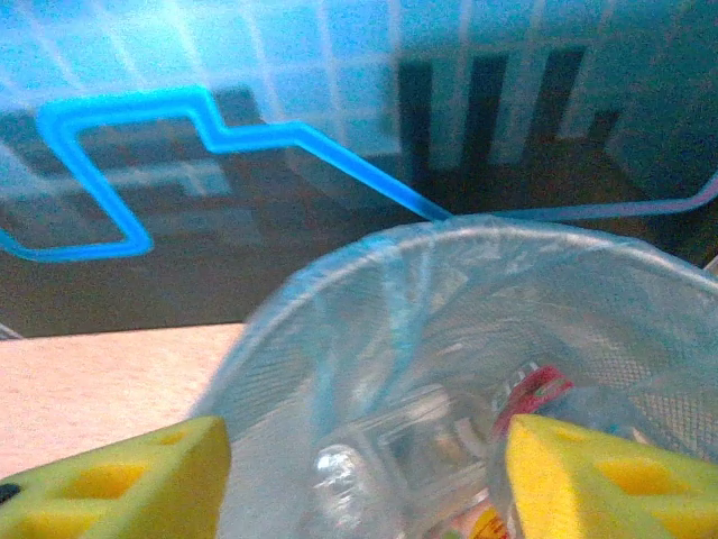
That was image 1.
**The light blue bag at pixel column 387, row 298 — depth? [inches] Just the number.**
8.0

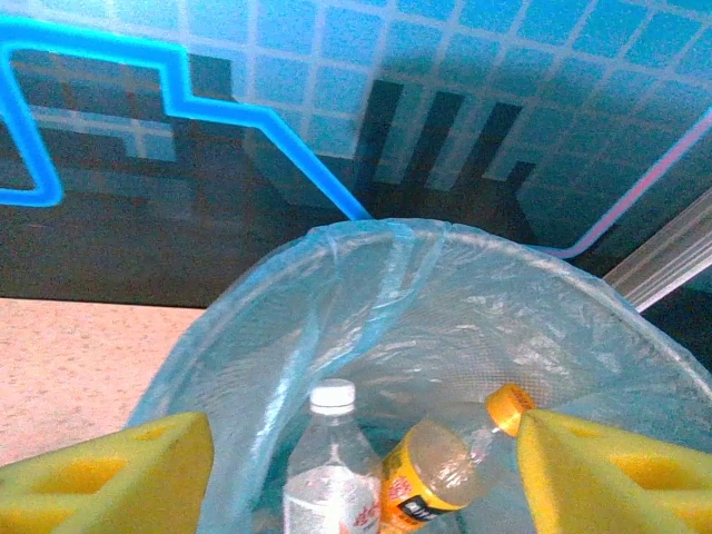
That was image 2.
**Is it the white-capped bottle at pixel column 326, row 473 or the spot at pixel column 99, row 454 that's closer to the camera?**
spot at pixel column 99, row 454

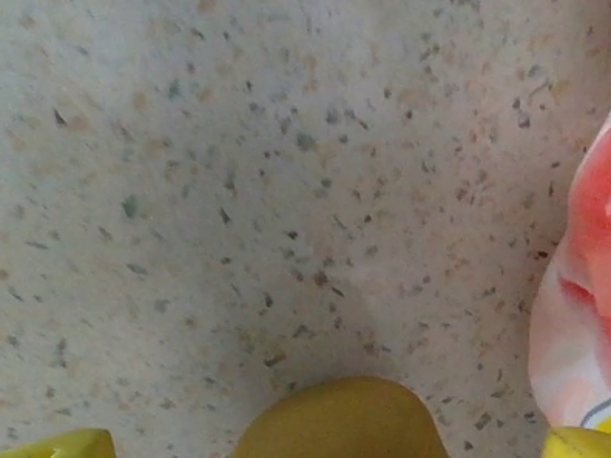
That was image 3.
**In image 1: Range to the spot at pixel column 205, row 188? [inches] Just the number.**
12.9

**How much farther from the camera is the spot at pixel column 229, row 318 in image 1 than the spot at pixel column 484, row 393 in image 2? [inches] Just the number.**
7.7

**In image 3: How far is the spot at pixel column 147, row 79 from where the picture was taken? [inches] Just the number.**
4.2

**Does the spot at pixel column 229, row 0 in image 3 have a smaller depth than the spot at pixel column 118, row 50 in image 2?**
yes

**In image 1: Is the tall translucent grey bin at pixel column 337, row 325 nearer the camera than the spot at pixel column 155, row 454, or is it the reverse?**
spot at pixel column 155, row 454

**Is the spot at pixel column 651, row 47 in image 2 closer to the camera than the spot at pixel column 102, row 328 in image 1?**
yes

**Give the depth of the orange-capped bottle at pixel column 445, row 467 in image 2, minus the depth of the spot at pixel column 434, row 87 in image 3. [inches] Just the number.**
6.3

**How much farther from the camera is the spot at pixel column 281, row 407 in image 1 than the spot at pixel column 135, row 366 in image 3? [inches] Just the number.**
2.6

